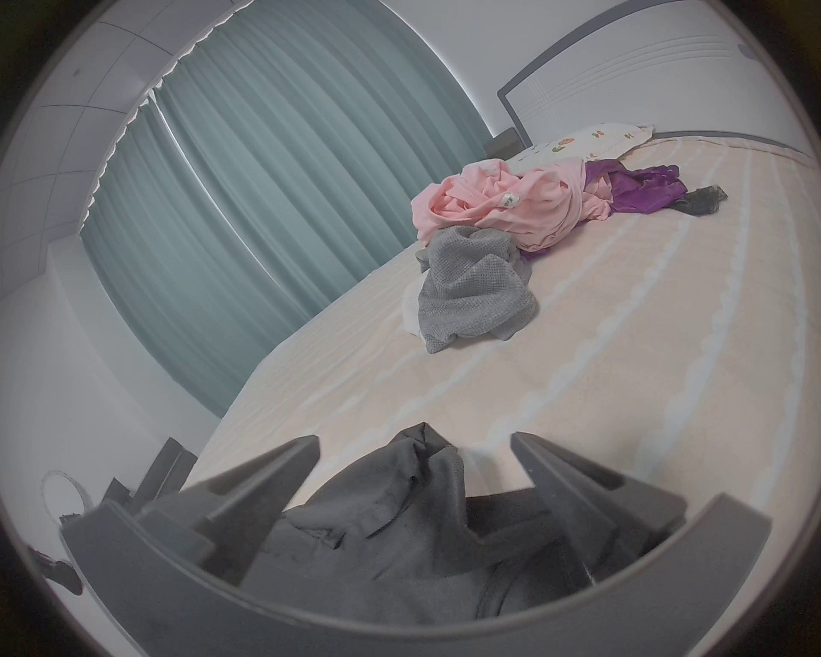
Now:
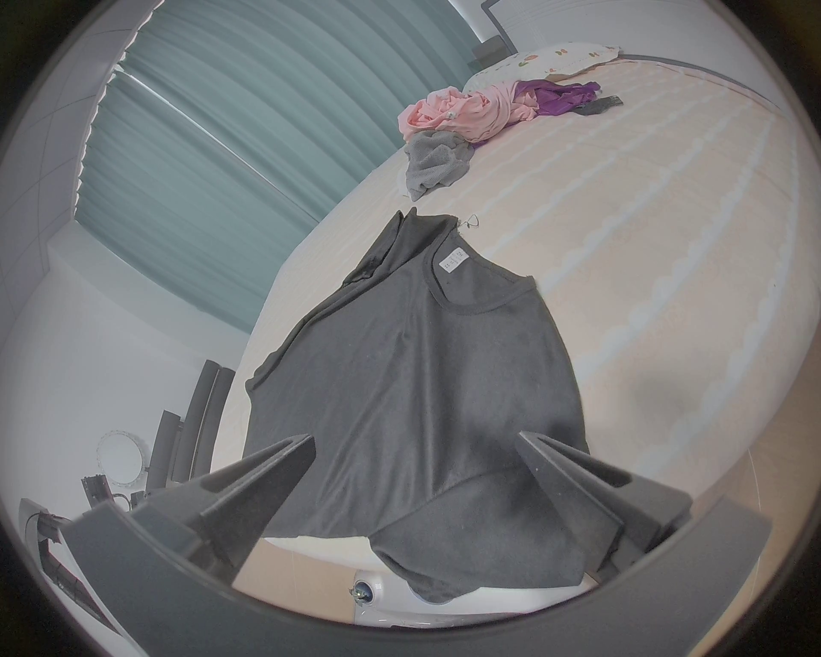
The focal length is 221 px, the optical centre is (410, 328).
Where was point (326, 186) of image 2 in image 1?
[322, 279]
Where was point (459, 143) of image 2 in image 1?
[512, 252]
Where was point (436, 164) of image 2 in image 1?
[480, 292]
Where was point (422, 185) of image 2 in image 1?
[455, 335]
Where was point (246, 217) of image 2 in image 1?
[234, 297]
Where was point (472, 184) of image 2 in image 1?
[570, 355]
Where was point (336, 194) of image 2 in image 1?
[331, 291]
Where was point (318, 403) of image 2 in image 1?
out of view
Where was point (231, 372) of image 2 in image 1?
[193, 457]
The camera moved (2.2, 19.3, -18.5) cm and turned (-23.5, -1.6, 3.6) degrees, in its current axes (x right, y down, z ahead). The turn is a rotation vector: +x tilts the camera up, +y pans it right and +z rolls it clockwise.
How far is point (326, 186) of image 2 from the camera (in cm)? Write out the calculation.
Same point in image 1: (322, 279)
Lens distortion: too large to triangulate
Depth by eye ≈ 132.2 cm
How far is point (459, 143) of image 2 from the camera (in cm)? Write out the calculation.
Same point in image 1: (512, 252)
Lens distortion: too large to triangulate
Depth by eye ≈ 37.4 cm
